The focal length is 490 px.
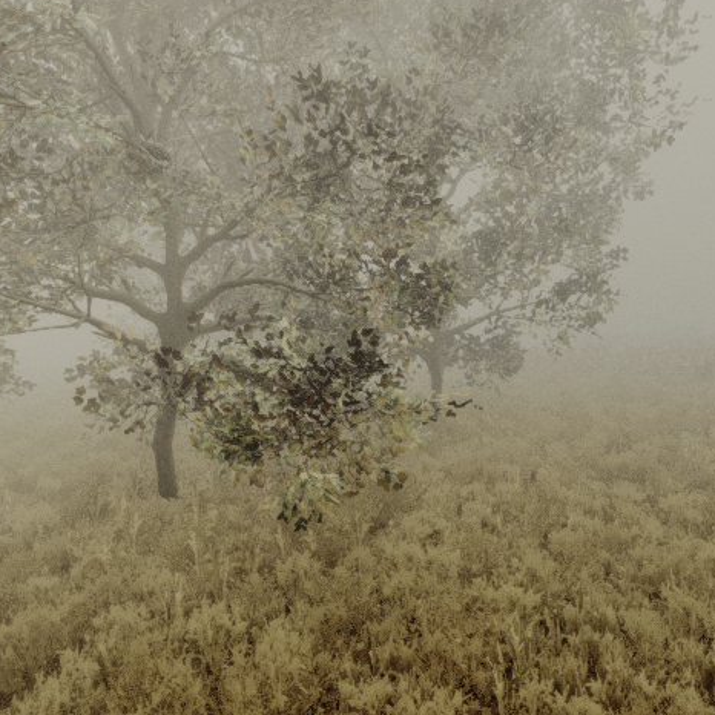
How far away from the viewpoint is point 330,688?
174 inches

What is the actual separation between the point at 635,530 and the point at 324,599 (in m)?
4.11

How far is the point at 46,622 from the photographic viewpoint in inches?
179

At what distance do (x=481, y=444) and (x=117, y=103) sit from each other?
10174 millimetres

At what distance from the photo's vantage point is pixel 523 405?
1720 cm

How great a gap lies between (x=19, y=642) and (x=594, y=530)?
698 centimetres

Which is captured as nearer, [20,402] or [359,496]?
[359,496]

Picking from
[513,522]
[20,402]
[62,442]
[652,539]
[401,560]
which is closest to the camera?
[401,560]

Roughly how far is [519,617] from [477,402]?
12.0 m

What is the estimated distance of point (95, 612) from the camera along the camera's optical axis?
5.50 metres

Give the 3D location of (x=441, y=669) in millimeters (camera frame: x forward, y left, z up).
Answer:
(3846, -646, -2413)

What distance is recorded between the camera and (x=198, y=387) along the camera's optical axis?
5.75 meters

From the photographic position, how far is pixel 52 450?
1127 centimetres

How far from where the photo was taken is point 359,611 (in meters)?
5.24

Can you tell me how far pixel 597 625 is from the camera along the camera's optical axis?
4.94 m

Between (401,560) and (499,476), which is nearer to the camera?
(401,560)

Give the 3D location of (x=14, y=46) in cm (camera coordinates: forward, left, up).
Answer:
(509, 361, 327)

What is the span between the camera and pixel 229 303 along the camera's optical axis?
11.6 m

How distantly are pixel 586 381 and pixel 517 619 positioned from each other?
2162cm

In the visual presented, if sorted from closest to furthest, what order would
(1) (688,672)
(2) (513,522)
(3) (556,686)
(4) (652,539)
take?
(1) (688,672) < (3) (556,686) < (4) (652,539) < (2) (513,522)

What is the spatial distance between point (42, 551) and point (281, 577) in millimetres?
3100

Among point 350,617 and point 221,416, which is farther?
point 221,416

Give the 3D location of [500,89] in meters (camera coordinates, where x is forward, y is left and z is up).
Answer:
(14.08, -4.15, 7.75)
